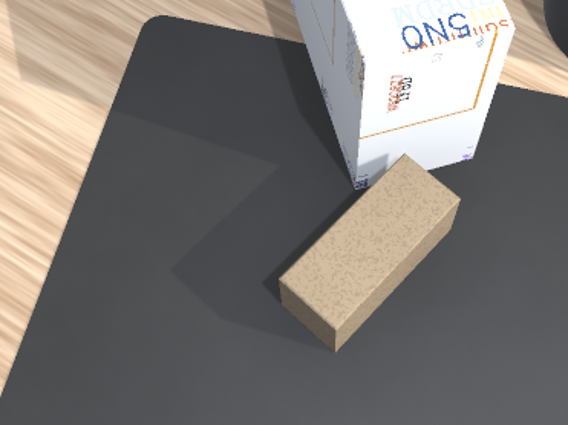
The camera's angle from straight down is 23 deg.
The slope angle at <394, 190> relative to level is 0 deg.
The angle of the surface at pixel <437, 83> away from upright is 0 deg.
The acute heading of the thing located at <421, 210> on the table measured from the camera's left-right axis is 46 deg.
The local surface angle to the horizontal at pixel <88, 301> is 0 deg.
